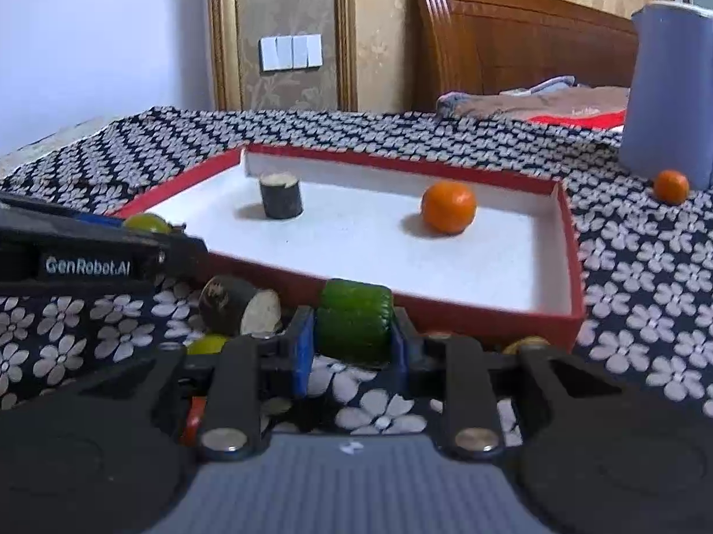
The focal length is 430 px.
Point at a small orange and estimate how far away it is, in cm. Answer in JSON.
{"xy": [448, 204], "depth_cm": 31.8}
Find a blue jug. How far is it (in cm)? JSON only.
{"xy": [679, 94], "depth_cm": 40.2}
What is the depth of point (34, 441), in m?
0.045
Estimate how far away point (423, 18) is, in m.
1.243
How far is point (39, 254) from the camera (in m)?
0.097
